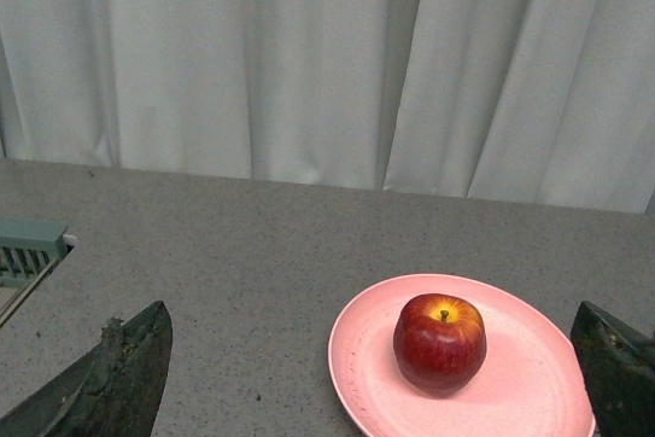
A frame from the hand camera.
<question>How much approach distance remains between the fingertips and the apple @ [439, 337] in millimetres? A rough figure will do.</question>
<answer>~205 mm</answer>
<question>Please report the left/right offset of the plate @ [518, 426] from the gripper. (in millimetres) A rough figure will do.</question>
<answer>151 mm right</answer>
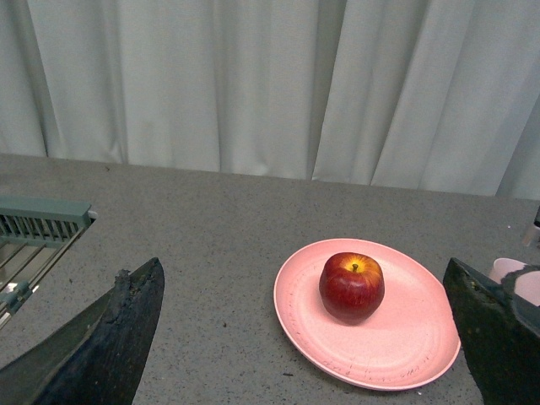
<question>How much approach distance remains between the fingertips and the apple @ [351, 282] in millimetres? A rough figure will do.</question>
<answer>~206 mm</answer>
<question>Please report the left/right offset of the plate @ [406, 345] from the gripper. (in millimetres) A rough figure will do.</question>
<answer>151 mm right</answer>
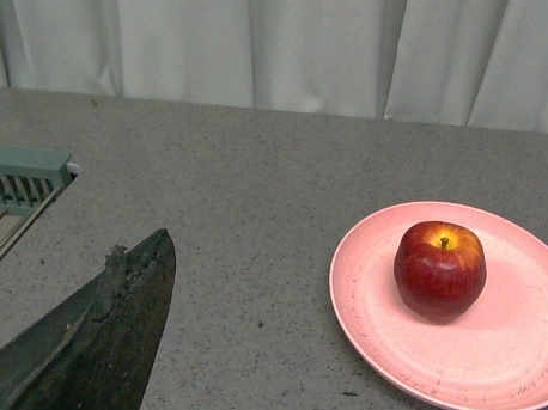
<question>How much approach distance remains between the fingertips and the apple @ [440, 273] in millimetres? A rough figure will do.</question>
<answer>~201 mm</answer>
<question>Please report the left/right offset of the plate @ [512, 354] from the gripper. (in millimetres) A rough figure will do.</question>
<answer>146 mm right</answer>
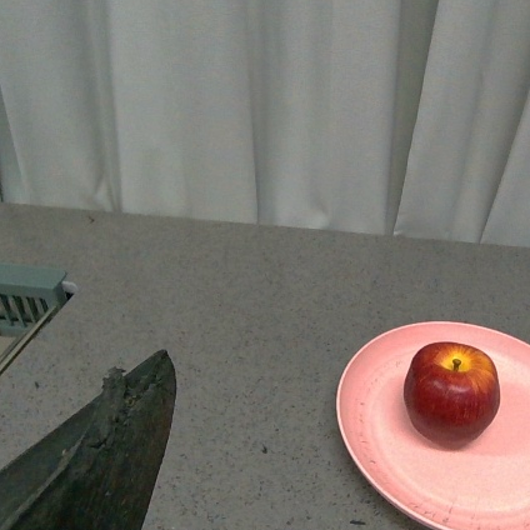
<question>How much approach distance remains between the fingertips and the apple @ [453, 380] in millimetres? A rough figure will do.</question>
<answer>~211 mm</answer>
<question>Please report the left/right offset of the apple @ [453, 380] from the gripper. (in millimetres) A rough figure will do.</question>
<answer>83 mm right</answer>
